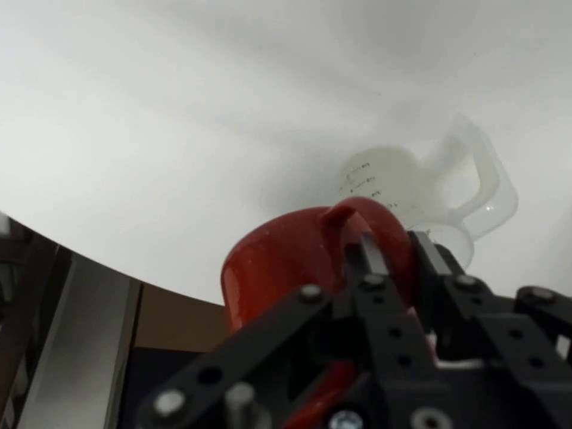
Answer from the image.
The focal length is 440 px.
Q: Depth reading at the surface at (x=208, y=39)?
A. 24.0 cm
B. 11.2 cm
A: A.
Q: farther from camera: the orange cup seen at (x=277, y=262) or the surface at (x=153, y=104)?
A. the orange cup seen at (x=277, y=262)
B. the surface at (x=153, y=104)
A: B.
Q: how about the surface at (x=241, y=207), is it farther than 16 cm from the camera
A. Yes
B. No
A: A.
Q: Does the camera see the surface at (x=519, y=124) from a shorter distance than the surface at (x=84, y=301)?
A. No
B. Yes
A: B.
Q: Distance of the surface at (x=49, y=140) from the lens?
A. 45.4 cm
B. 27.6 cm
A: B.
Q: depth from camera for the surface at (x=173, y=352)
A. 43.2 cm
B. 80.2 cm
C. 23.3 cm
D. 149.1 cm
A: B.
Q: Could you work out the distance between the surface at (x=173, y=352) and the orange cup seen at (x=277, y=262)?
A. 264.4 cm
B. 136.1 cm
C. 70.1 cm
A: C.
